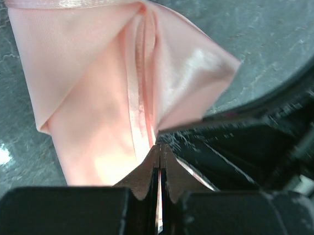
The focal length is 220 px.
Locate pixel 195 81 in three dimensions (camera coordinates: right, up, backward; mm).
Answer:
(29, 27, -161)

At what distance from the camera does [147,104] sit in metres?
0.17

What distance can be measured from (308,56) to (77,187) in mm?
379

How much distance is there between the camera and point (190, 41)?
0.15m

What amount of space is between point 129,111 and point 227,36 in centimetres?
12.3

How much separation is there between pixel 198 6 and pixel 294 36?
0.559ft

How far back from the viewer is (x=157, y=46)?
0.16 metres

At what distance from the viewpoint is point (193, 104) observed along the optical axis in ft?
0.53

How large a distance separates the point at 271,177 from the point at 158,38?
115 mm

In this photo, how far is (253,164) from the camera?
0.13m

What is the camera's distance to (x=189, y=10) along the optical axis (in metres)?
0.18

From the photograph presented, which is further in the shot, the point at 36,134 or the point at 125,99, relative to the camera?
the point at 125,99

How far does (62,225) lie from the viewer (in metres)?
0.03

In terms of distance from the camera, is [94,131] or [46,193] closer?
[46,193]

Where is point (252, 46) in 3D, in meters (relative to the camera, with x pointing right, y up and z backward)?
(0.105, 0.079, -0.236)

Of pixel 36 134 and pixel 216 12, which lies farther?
pixel 216 12

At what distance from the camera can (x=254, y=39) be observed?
234mm

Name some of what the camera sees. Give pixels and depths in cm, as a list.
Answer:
- napkin [104,89]: 15.9 cm
